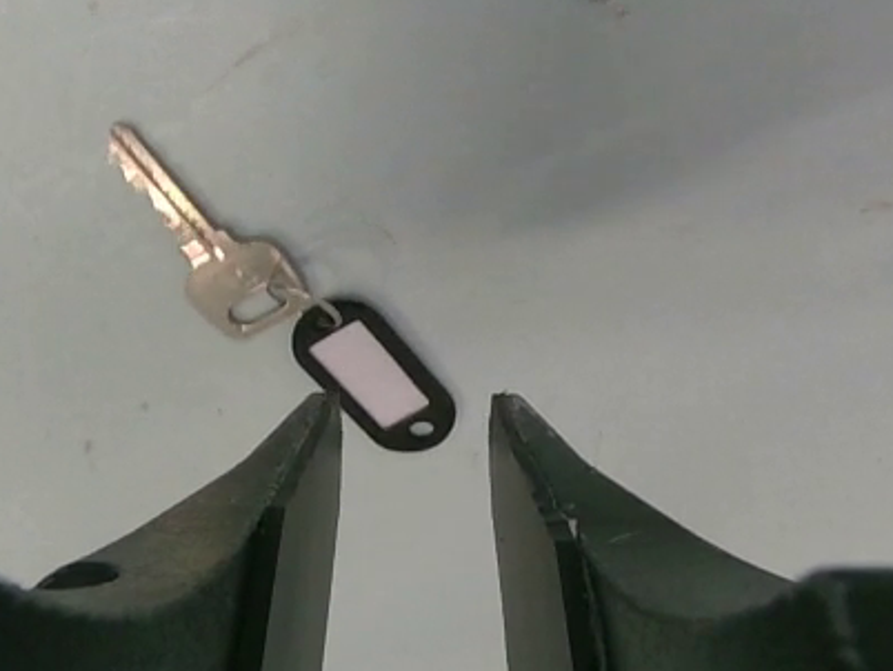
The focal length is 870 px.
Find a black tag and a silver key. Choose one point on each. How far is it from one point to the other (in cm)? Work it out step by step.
Black tag: at (358, 358), depth ≈ 19.9 cm
Silver key: at (245, 287), depth ≈ 18.9 cm
Gap in the image plane ≈ 2.9 cm
Depth gap = 19.9 - 18.9 = 1.0 cm
Straight-line distance = √(gap in the image plane² + depth gap²) = √(2.9² + 1.0²) = 3.1 cm
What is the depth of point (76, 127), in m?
0.17
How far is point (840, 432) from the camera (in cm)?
21.3
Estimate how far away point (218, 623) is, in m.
0.06
